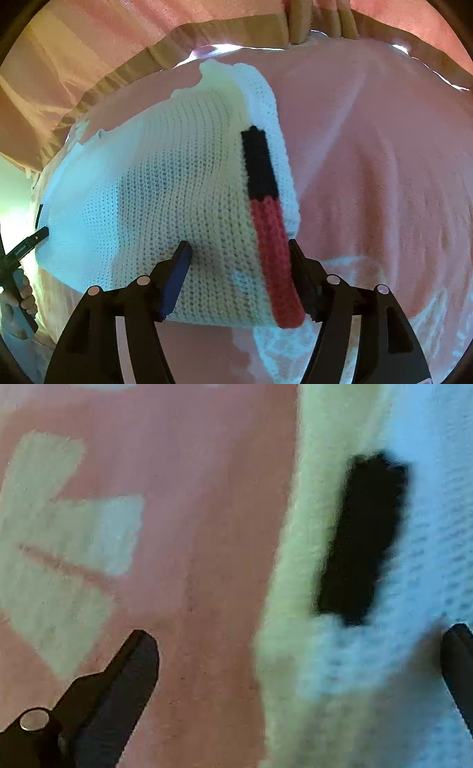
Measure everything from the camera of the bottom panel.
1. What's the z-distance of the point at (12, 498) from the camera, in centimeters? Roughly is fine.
16 cm
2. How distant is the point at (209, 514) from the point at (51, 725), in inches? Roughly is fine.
4 in
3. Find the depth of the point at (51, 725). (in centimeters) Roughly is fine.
7 cm
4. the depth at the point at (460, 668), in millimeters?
94 mm
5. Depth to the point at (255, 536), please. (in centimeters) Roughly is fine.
15 cm
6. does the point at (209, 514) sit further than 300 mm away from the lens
no
